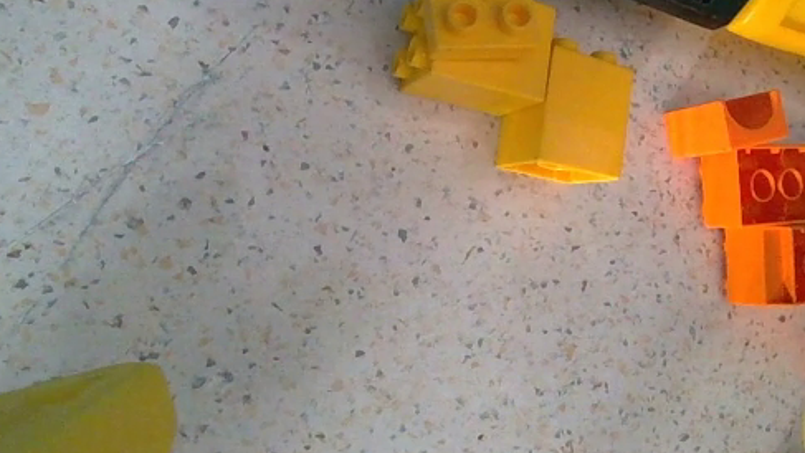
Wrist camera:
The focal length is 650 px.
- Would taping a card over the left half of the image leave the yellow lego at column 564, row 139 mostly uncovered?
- Yes.
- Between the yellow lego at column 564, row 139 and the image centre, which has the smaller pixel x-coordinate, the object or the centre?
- The centre.
